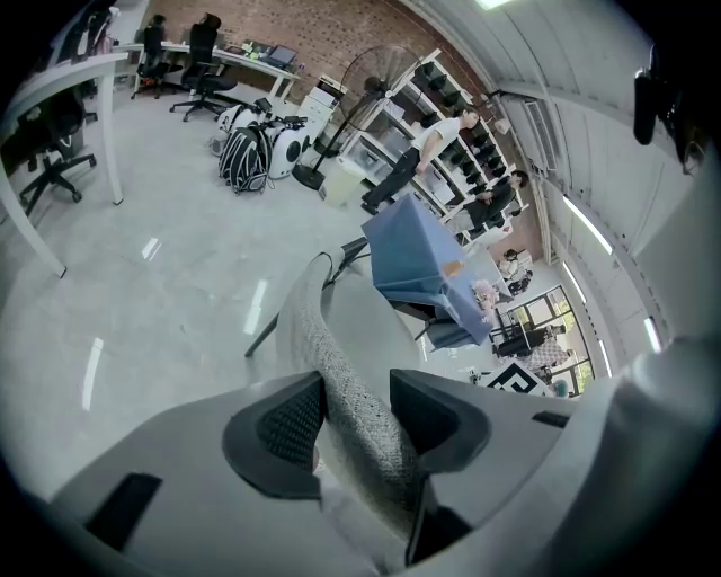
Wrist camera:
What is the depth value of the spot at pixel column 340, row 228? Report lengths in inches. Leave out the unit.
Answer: 55.7
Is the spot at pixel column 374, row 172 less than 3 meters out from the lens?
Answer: Yes
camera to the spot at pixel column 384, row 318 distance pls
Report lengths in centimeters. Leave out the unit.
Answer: 56.1
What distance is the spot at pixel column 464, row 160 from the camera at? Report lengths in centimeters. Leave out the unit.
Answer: 181.5
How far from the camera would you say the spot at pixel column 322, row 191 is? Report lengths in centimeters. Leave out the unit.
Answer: 144.2
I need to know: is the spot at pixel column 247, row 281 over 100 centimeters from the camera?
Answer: No
